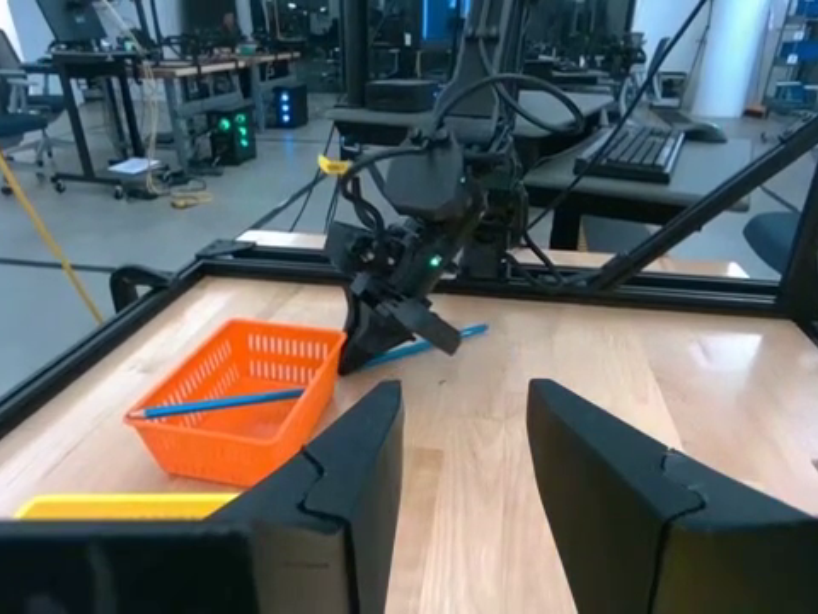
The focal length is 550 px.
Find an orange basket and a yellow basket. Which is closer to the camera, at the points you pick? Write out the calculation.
Orange basket: at (224, 446), depth ~ 36.4 cm
Yellow basket: at (190, 505), depth ~ 31.0 cm
Depths: 31.0 < 36.4
Closer: yellow basket
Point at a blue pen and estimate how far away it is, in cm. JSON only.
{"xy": [251, 399], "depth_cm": 43.7}
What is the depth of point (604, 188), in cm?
90.1
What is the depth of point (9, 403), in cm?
44.9
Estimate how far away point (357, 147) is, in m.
1.15
